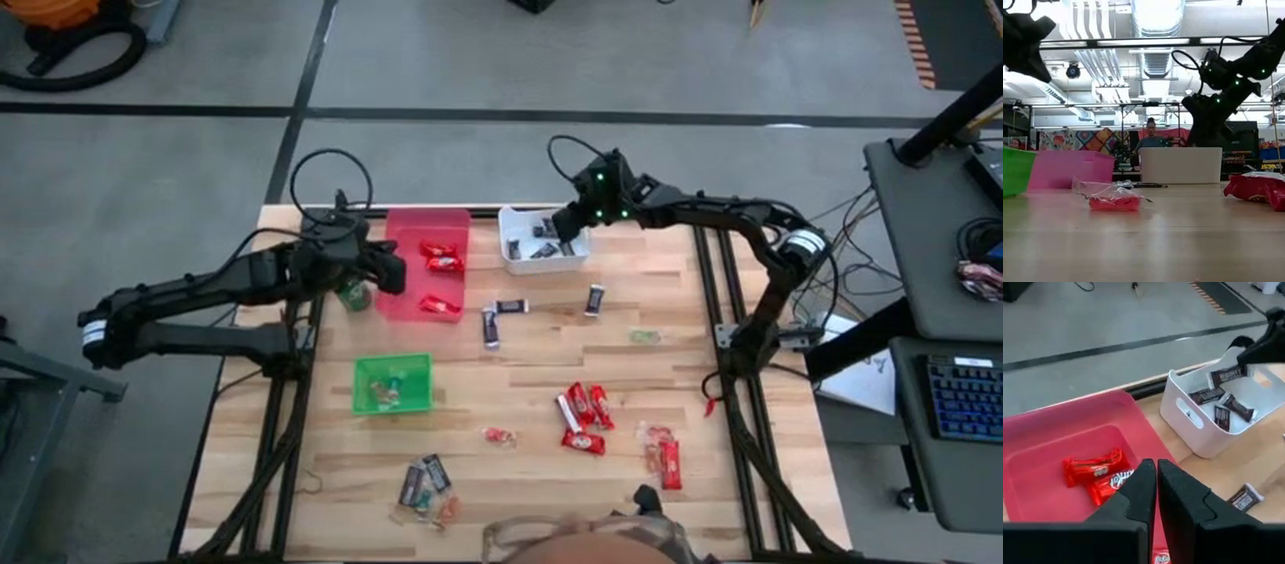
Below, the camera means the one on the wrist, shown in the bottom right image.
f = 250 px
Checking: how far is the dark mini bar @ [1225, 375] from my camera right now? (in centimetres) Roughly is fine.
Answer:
48
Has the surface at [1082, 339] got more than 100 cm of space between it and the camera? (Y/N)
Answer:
Y
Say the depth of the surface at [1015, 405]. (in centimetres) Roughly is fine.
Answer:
138
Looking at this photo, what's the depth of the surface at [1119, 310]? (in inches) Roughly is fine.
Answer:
90
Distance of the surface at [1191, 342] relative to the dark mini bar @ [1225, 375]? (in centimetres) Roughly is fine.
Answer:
187
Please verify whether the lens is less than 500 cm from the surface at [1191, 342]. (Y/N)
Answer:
Y
